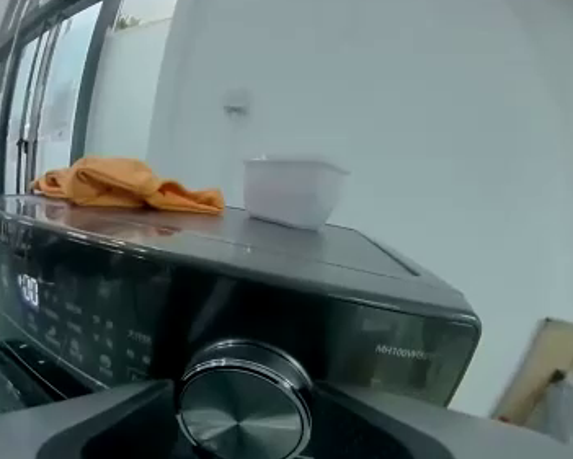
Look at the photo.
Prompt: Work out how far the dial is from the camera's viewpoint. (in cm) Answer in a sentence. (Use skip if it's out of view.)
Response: I'd say 9.4 cm.

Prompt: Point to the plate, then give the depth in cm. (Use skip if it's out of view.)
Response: skip

